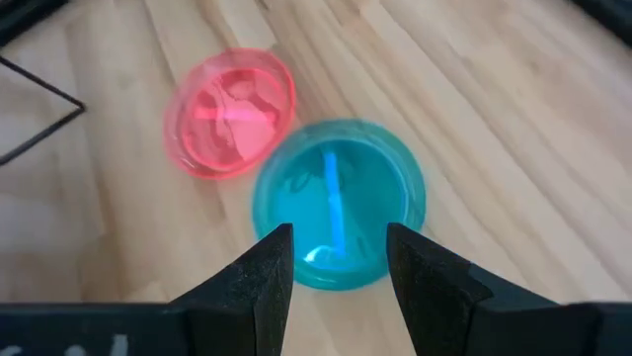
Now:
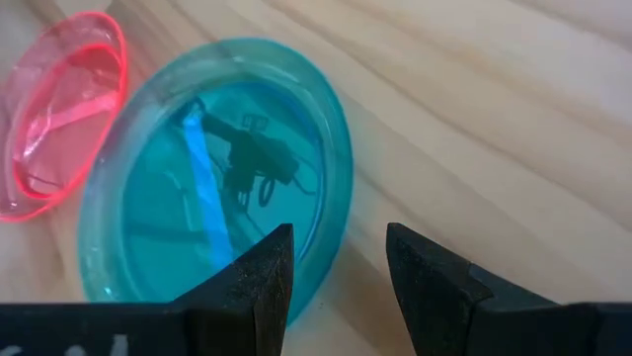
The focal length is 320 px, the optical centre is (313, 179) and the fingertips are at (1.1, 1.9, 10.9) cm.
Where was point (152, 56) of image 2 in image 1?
[311, 111]
